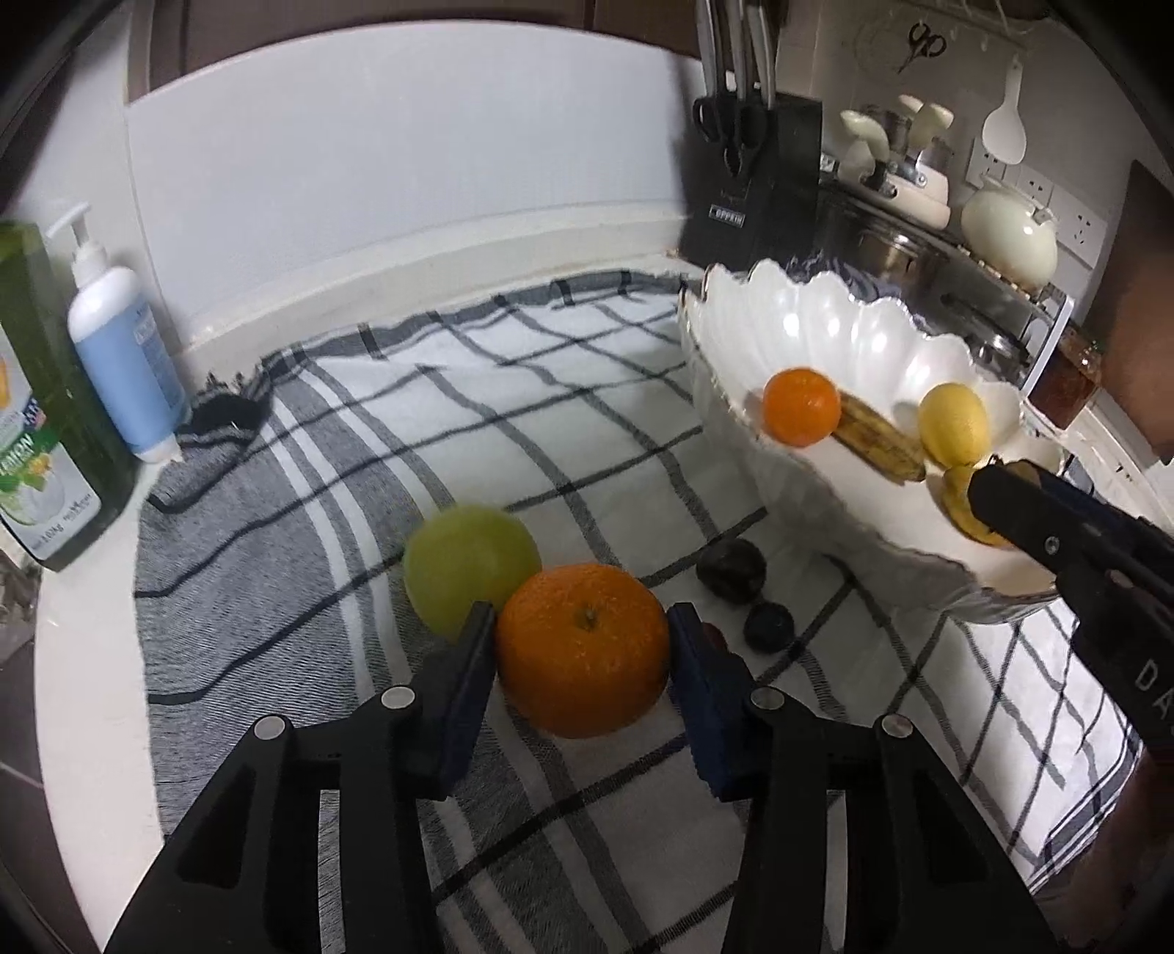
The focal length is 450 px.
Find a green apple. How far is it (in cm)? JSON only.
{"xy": [469, 569], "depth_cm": 13.1}
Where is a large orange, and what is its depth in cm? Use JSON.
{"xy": [582, 649], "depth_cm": 9.6}
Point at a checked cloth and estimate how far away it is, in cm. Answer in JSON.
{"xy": [441, 440], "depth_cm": 22.9}
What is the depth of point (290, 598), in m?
0.162
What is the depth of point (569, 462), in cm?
22.4
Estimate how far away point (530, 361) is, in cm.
28.2
